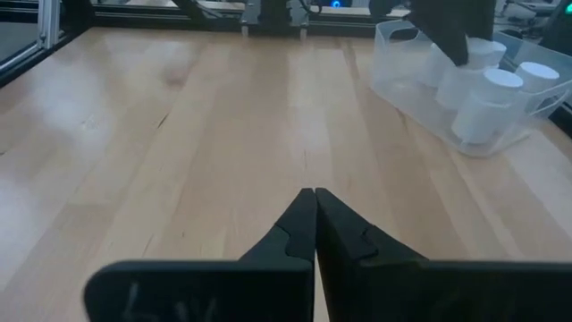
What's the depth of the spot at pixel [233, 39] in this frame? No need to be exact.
21 inches
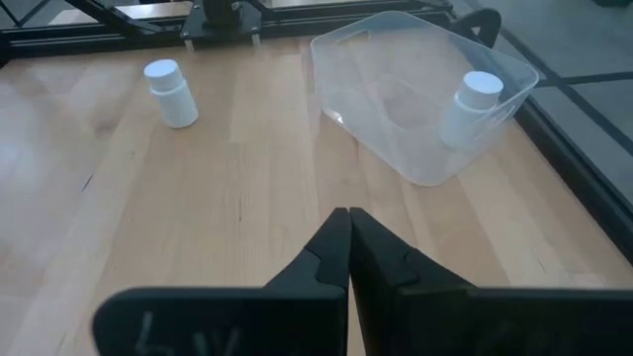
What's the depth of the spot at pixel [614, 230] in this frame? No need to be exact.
10 inches
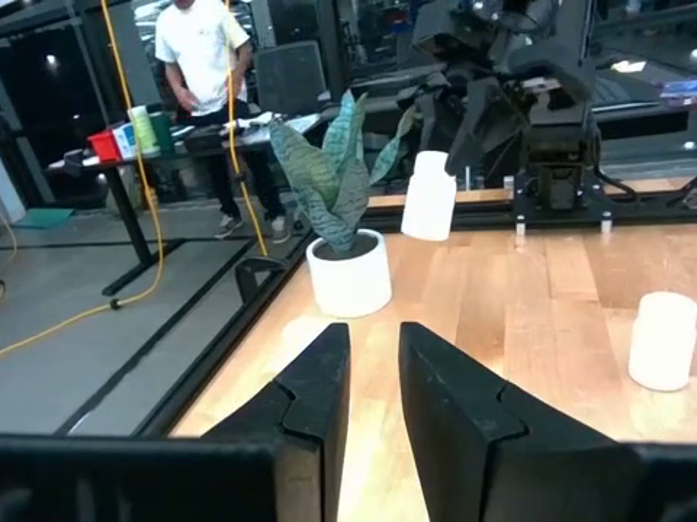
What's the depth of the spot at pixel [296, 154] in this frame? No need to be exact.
18 inches
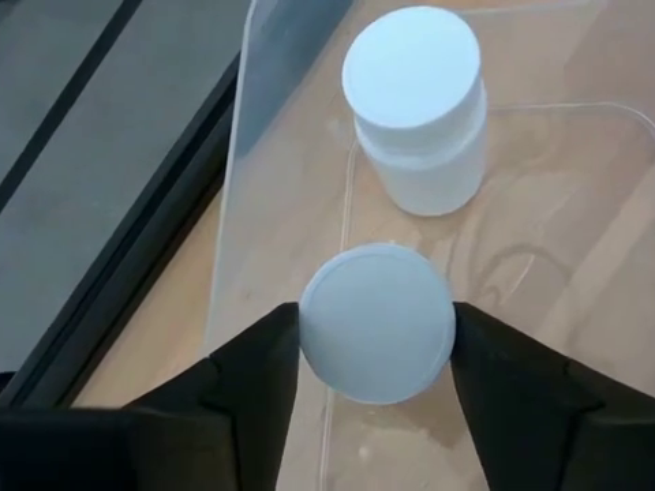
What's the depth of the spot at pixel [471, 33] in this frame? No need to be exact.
4 inches
